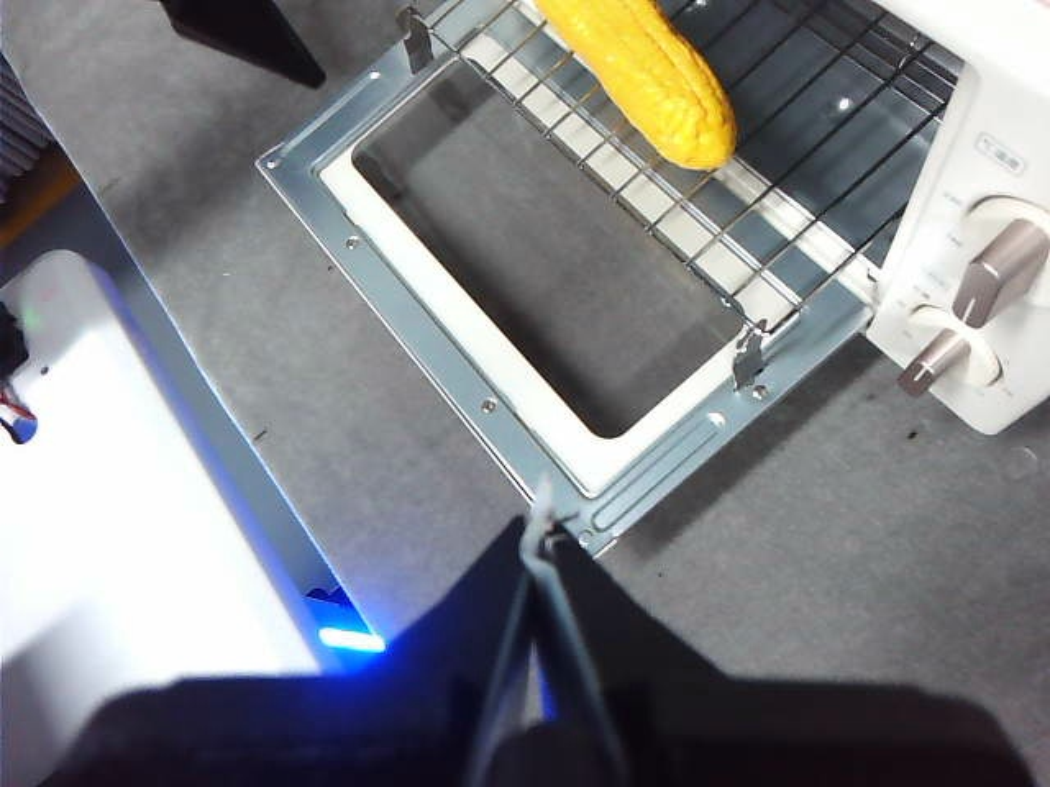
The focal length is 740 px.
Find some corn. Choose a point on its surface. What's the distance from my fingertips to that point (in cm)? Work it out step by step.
Where the fingertips would meet: at (537, 533), depth: about 13.4 cm
Corn: at (643, 68), depth: about 29.5 cm
Forward = object depth - fingertip depth = 29.5 - 13.4 = 16.1 cm
Right of the fingertips: about 4.2 cm
Down from the fingertips: about -15.4 cm
Distance = sqrt(forward^2 + right^2 + down^2) = sqrt(16.1^2 + 4.2^2 + (-15.4)^2) = 22.7 cm
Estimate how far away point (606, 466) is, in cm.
32.8
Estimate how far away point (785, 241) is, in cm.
33.0
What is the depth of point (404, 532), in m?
0.38
